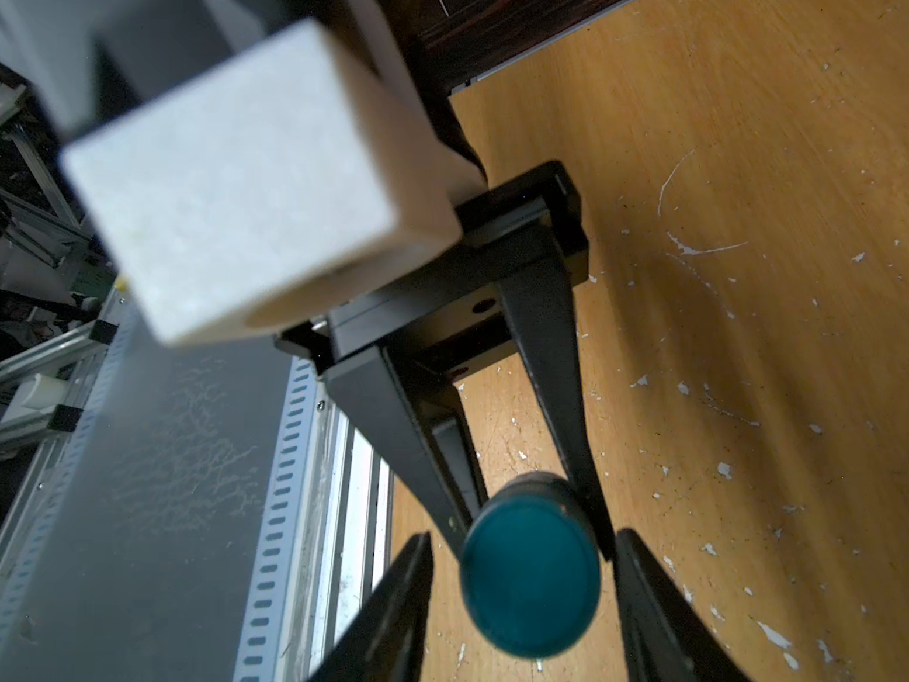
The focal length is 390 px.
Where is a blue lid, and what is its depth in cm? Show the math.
Location: (530, 557)
Edges: (460, 576), (600, 576)
Span in pixels = 600 - 460 = 140 px
Actual span ≈ 3.0 cm
Distance = focal length · actual span / span in pixels = 390 · 3.0 / 140 = 8.4 cm
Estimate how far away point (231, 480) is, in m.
0.38
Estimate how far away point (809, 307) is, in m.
0.24
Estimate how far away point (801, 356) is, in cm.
23.4
